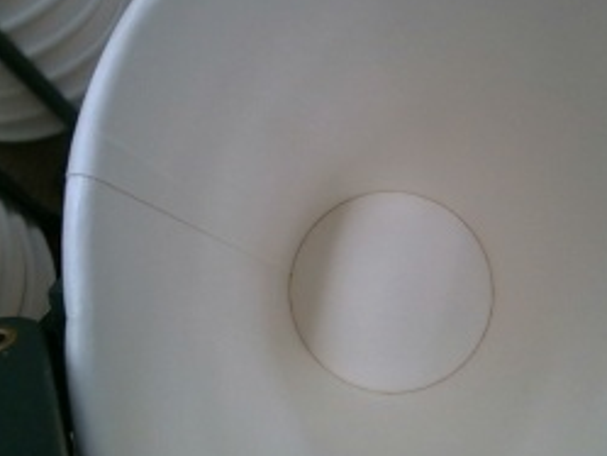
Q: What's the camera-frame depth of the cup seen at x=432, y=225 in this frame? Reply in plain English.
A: The z-distance from the camera to the cup seen at x=432, y=225 is 141 mm.
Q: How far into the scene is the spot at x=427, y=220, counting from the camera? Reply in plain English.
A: Along the camera's viewing axis, the spot at x=427, y=220 is 142 mm out.
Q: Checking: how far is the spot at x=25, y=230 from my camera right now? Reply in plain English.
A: The range from the camera to the spot at x=25, y=230 is 173 mm.
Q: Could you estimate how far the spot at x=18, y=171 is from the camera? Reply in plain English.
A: The spot at x=18, y=171 sits 201 mm from the camera.
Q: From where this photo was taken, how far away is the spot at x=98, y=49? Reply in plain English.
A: Along the camera's viewing axis, the spot at x=98, y=49 is 182 mm out.
